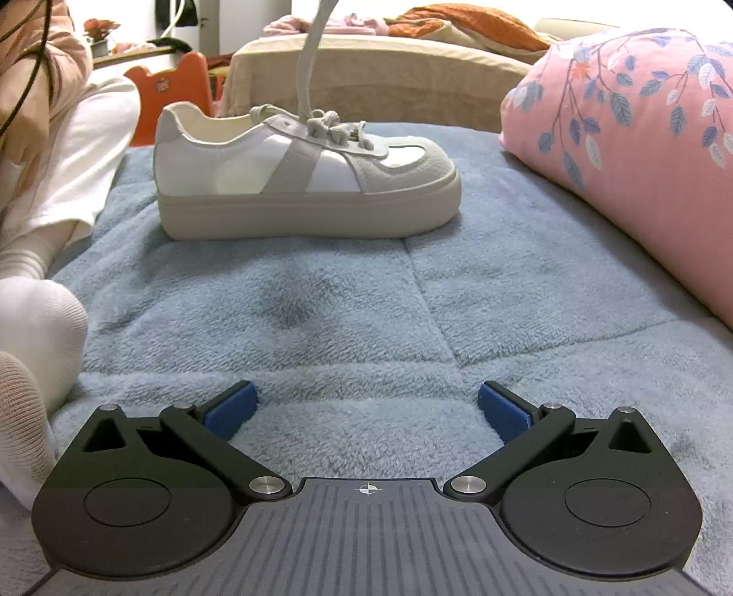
how far apart pixel (584, 220) and pixel (162, 73)
(Unit: inches) -> Somewhere around 44.4 inches.
how far apart pixel (540, 36) and pixel (214, 41)
(Unit: inches) -> Somewhere around 115.3 inches.
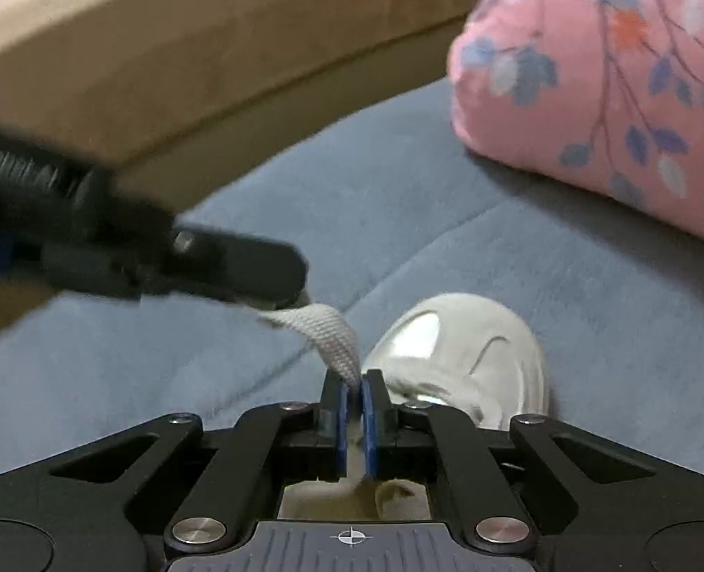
how far apart pixel (561, 28) and pixel (212, 340)
(Unit: inches) -> Somewhere around 12.2 inches.
how far apart pixel (105, 557) and pixel (521, 171)
(Unit: inches) -> Somewhere around 16.7 inches.
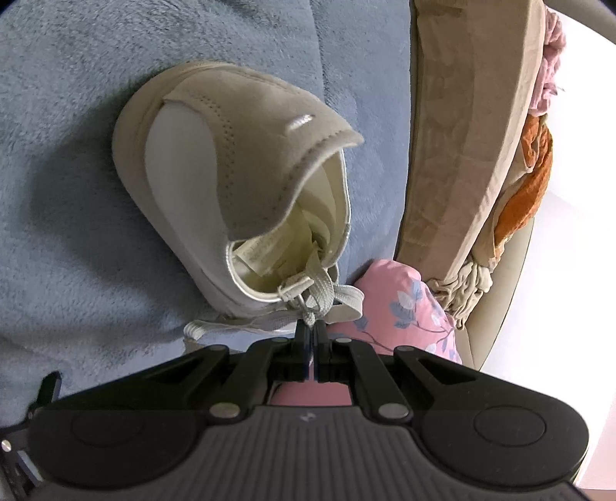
how far apart pixel (497, 134) and pixel (457, 187)
(Unit: inches) -> Somewhere around 8.9 inches.
how far apart pixel (198, 328) and pixel (67, 284)
(Unit: inches) -> Somewhere around 4.0 inches.
